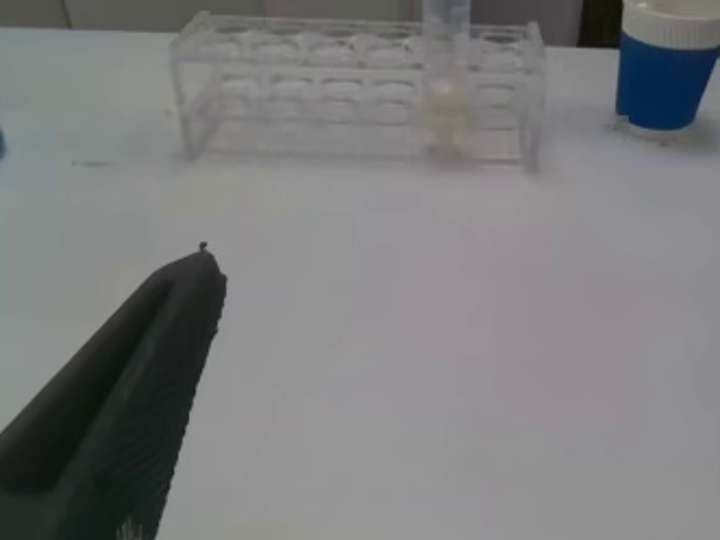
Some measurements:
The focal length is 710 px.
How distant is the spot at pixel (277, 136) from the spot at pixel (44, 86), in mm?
Approximately 226mm.
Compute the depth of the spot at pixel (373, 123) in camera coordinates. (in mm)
Approximately 494mm.
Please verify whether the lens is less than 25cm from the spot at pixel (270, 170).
No.
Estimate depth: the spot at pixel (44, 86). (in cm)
Approximately 60.6cm.
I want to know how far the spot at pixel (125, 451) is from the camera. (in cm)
Approximately 8.6cm.
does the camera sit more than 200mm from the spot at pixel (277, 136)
Yes.
